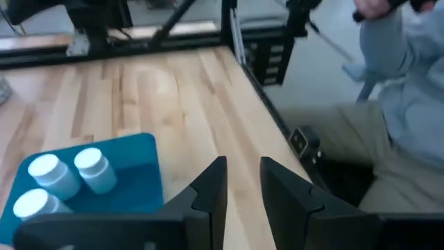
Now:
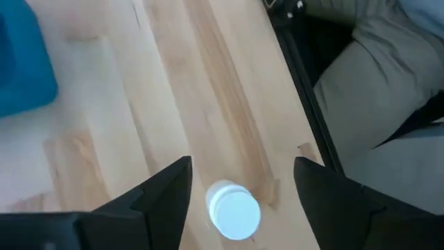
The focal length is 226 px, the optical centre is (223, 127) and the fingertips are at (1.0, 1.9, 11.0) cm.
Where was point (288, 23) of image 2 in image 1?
[314, 167]
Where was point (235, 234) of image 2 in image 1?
out of view
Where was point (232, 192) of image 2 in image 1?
out of view
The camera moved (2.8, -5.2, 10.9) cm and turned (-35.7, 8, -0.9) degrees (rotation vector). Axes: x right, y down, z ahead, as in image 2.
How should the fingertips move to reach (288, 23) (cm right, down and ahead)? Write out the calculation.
Match in image 1: (314, 167)
Lens distortion: small
Without the rotation = (314, 167) rotated by (35.7, -8, 0.9) degrees = (285, 21)
Shift in x = 285 - 288 = -3 px, too small to triangulate
Estimated depth ~ 30.2 cm
Right of the camera = (x - centre x) * depth / focal length = (288 - 223) * 30.2 / 226 = 8.7 cm
Down from the camera = (y - centre y) * depth / focal length = (23 - 127) * 30.2 / 226 = -13.9 cm
Offset = (right, down, depth) - fingertips = (8.7, -13.9, 30.2) - (1.0, 1.9, 11.0) = (7.7, -15.8, 19.2) cm
Between the fingers? no
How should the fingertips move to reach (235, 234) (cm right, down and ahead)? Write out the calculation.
Match in image 1: out of view, so can't triangulate
Estimated depth ~ 17.7 cm
Right of the camera = (x - centre x) * depth / focal length = (235 - 223) * 17.7 / 226 = 0.9 cm
Down from the camera = (y - centre y) * depth / focal length = (234 - 127) * 17.7 / 226 = 8.4 cm
Offset = (right, down, depth) - fingertips = (0.9, 8.4, 17.7) - (1.0, 1.9, 11.0) = (-0.1, 6.5, 6.7) cm
Between the fingers? no
